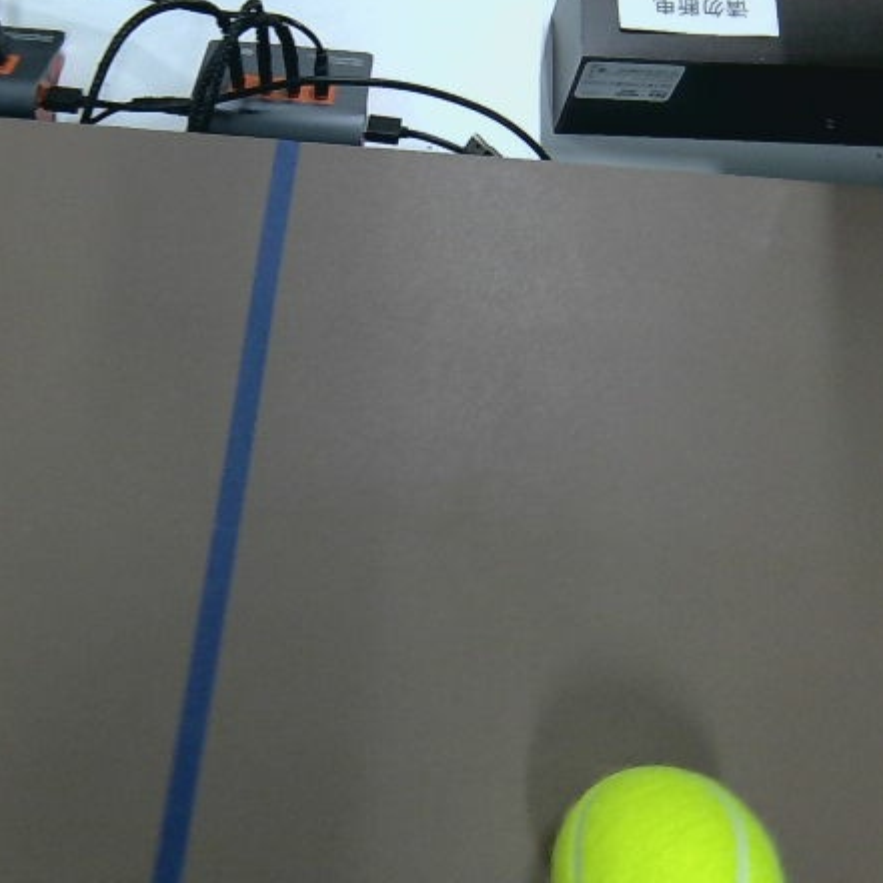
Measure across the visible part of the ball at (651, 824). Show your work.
Real span: about 5.9 cm
Opposite edges: (563, 824), (759, 824)
Span in the image = 759 - 563 = 196 px
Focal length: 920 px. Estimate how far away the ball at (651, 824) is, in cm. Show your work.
Depth = focal length * real span / span in the image = 920 * 5.9 / 196 = 27.7 cm
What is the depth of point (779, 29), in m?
0.46
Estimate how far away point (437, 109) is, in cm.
50.6
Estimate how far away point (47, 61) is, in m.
0.49
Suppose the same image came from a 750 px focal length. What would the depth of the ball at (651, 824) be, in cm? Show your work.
Depth = focal length * real span / span in the image = 750 * 5.9 / 196 = 22.6 cm
